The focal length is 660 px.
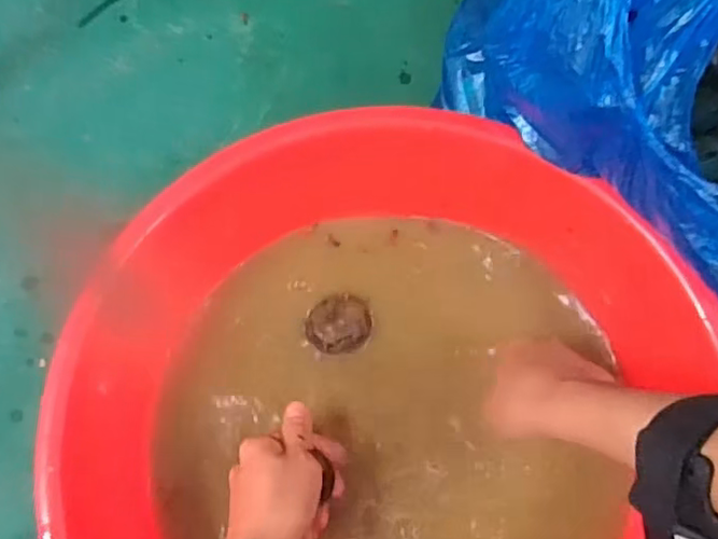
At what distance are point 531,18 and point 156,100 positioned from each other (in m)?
0.37

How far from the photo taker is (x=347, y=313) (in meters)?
0.48

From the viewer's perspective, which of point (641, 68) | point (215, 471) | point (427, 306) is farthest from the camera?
point (427, 306)

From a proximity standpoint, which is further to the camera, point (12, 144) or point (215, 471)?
point (12, 144)

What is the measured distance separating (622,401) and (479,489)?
16.1 centimetres

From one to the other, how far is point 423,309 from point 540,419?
156 millimetres

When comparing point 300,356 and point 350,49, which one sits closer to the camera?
point 300,356

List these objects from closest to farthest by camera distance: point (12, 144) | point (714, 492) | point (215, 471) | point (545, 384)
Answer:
point (714, 492) → point (545, 384) → point (215, 471) → point (12, 144)

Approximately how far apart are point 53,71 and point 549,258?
464 mm

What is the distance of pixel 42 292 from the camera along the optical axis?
528mm

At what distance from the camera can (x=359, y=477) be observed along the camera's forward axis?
17.91 inches

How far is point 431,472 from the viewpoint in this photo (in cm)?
45.5

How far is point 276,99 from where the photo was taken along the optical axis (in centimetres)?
57.6

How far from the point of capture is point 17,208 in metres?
0.55

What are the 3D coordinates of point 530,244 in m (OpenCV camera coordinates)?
(0.125, -0.018, 0.488)

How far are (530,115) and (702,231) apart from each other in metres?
0.11

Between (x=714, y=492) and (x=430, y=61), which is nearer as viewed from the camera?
(x=714, y=492)

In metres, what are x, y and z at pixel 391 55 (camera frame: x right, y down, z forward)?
(0.028, -0.189, 0.588)

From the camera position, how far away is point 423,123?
0.42 m

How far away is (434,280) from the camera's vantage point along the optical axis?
49.4 centimetres

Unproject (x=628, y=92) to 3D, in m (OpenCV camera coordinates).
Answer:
(0.124, -0.082, 0.312)

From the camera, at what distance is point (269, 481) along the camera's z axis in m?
0.37

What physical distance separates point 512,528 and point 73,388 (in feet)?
0.95
